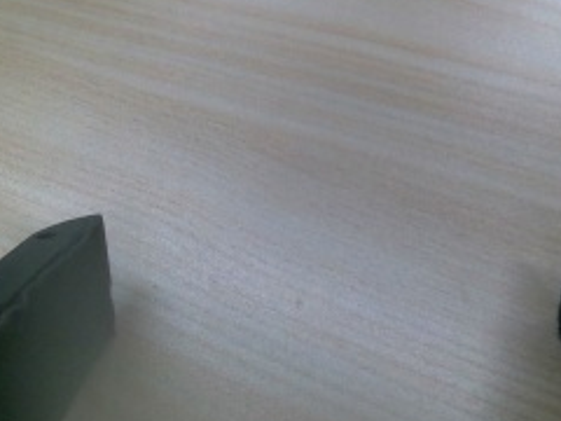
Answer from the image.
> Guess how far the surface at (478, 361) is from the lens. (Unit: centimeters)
It's roughly 10.1 cm from the lens.
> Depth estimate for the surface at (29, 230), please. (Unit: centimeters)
Depth: 11.6 cm.
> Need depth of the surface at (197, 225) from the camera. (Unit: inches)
Roughly 4.6 in.
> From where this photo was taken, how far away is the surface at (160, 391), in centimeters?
Roughly 10.0 cm.
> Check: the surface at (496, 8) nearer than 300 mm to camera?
Yes.
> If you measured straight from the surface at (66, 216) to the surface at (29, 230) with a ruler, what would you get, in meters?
Around 0.009 m.
